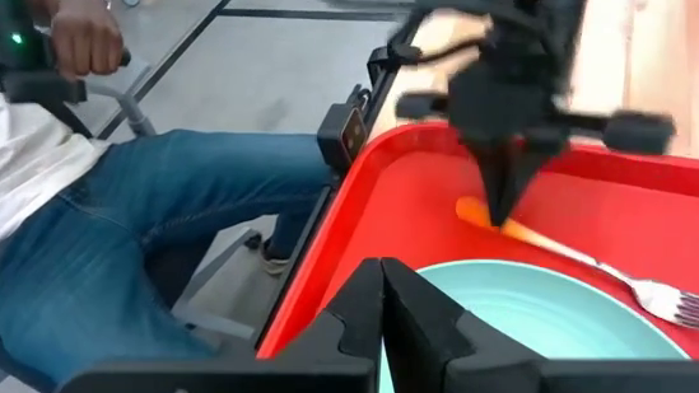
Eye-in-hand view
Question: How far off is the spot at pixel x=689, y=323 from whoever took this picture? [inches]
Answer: about 10.5 inches

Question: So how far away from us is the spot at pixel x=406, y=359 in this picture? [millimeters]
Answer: about 78 millimeters

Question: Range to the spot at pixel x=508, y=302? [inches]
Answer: about 11.4 inches

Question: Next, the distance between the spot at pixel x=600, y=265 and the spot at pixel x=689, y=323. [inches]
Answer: about 2.3 inches

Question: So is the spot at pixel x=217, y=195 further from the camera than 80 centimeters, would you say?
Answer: no

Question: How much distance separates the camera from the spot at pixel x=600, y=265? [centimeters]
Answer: about 29.8 centimeters

